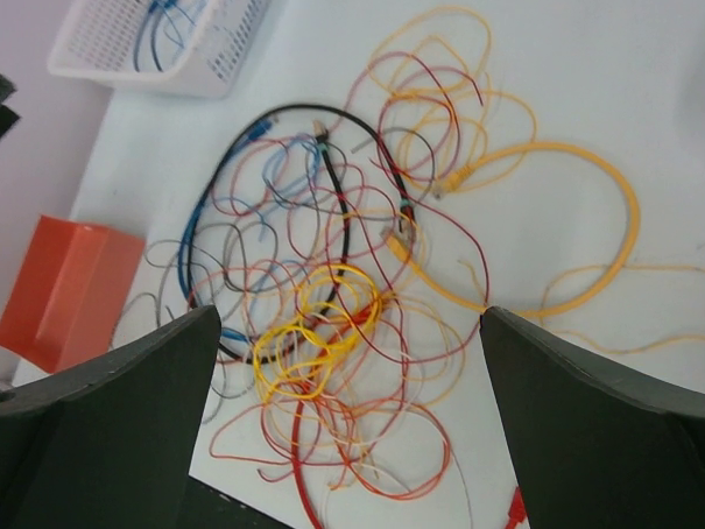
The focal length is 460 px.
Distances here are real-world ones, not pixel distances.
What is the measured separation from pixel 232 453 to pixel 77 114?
654mm

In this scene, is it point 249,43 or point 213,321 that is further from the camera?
point 249,43

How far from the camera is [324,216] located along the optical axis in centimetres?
49.2

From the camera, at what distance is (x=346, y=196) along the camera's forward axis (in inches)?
19.07

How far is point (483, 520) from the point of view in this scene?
34.5 cm

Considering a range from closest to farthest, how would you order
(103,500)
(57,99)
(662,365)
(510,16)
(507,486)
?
(103,500), (662,365), (507,486), (510,16), (57,99)

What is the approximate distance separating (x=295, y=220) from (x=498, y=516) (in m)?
0.340

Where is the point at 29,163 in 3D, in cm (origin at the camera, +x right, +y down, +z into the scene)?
(-52.1, -16.3, 72.6)

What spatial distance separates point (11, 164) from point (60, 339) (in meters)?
0.289

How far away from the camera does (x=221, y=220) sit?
56.7 centimetres

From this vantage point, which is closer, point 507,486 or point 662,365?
point 662,365

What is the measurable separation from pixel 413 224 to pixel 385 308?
83 mm

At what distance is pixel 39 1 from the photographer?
0.714 meters

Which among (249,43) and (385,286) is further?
(249,43)

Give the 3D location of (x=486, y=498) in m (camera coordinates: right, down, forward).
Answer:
(0.103, 0.180, 0.347)

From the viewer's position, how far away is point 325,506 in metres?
0.407

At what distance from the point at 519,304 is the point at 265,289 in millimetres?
268

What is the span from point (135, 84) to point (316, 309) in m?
0.415

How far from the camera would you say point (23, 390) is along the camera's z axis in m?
0.080

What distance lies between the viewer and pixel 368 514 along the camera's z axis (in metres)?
0.387

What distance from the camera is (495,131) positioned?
0.423m

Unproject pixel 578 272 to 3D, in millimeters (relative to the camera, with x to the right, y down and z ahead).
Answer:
(179, 6, 359)

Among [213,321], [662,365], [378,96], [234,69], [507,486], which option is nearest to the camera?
[213,321]
